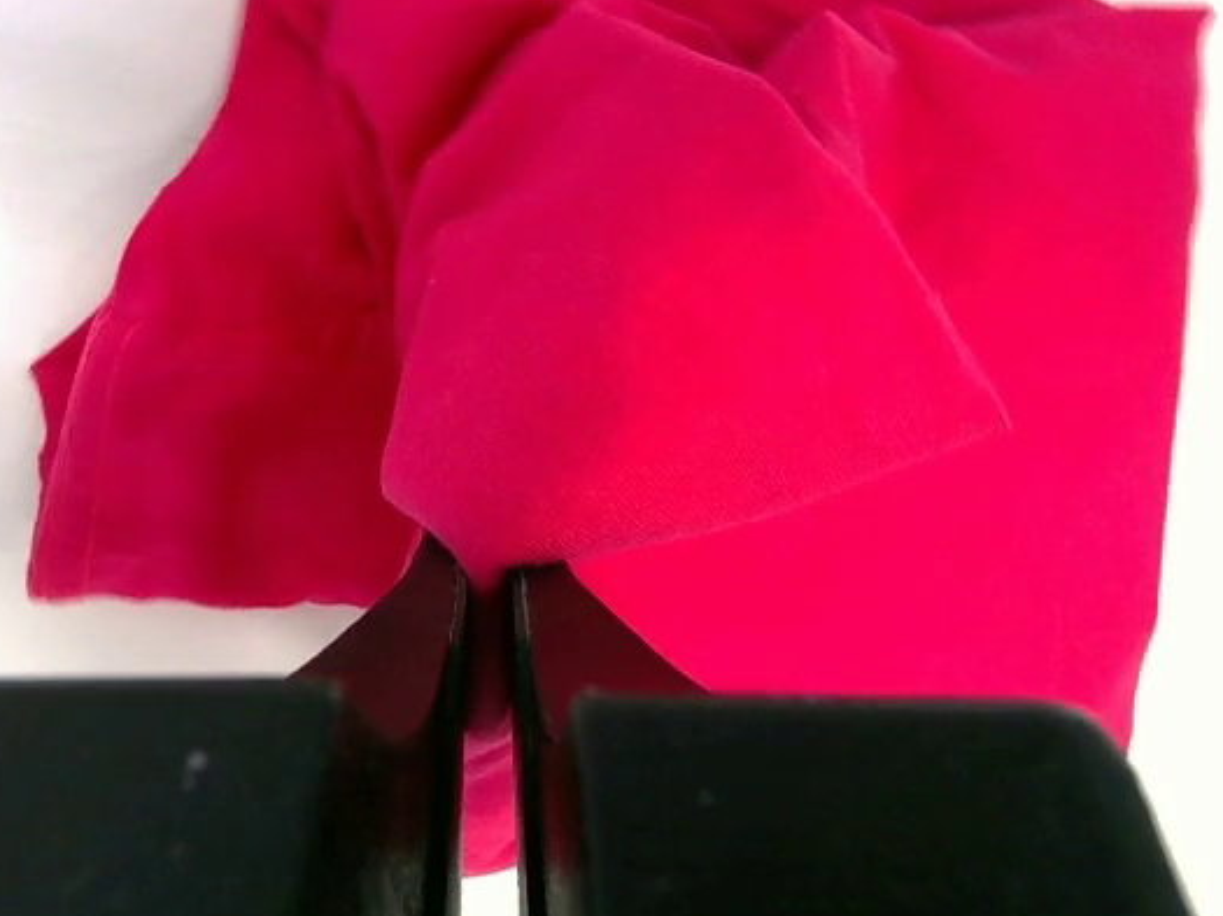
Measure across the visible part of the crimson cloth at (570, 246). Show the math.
Physical span: about 24.1 cm
Edge pixels: (160, 197), (1182, 321)
Apparent span = sqrt((1182 - 160)^2 + (321 - 197)^2) = 1029 px
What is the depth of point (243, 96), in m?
0.20
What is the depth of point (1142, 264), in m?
0.21
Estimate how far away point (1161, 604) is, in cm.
25.8
